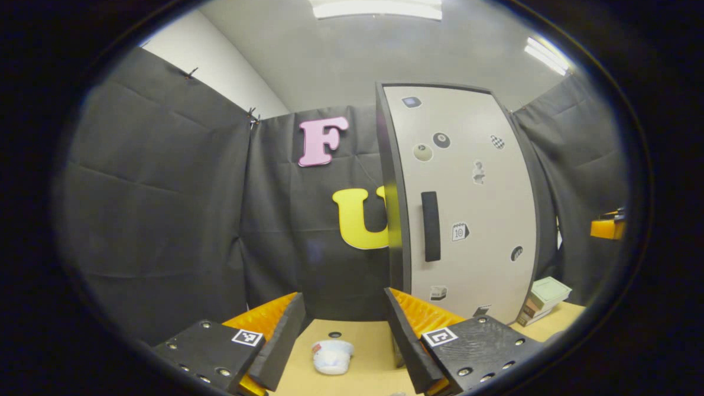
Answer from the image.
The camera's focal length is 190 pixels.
distance from camera to the spot at pixel x=247, y=111 in mm? Roughly is fine. Number only. 1100
In this picture, how far from the camera is the spot at pixel x=275, y=172 in mm? Roughly is fine. Number only. 985
distance from camera to the spot at pixel x=473, y=80 in mm? Roughly is fine. Number only. 1646
Ranking the spot at pixel x=442, y=201 and the spot at pixel x=334, y=239 by distance from the camera, which comes out farther? spot at pixel x=334, y=239
What is the distance between the camera and the spot at pixel x=247, y=117 in mm? Roughly is fine. Number only. 1068
So how far away from us is the spot at pixel x=200, y=280 in this picture in mm? Roughly is fine. Number only. 551
